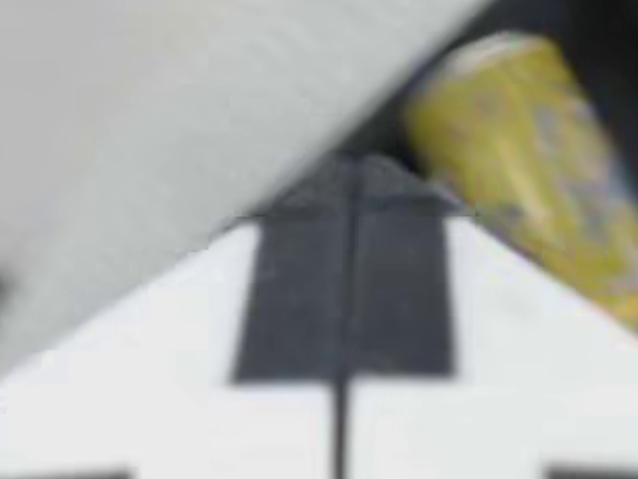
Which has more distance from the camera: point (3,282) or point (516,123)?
Point (516,123).
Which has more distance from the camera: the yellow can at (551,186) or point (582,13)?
Point (582,13).
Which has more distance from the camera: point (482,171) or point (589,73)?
Point (589,73).
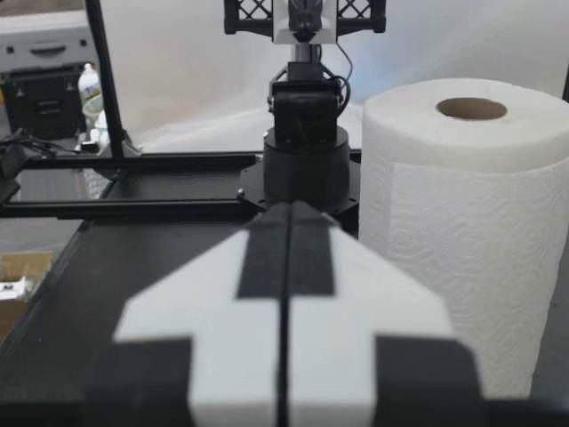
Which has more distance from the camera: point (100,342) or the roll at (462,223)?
Point (100,342).
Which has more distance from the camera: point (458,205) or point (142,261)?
Point (142,261).
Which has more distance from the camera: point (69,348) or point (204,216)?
Point (204,216).
